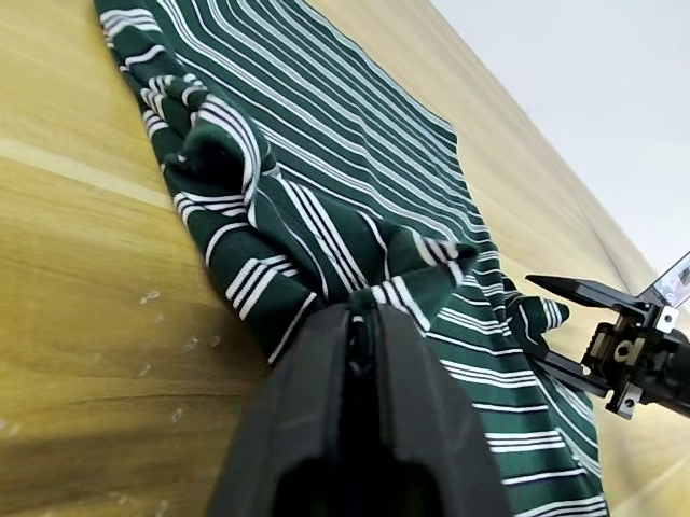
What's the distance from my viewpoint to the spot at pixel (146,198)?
11.6cm.
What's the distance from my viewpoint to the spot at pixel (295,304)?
10.2cm.
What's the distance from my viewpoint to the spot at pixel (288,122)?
17.2cm.
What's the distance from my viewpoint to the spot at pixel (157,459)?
9.0cm.
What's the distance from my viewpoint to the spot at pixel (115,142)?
11.8cm.
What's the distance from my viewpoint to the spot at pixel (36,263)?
8.8cm.
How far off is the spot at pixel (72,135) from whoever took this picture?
10.9cm.
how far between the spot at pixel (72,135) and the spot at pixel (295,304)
9.5cm.
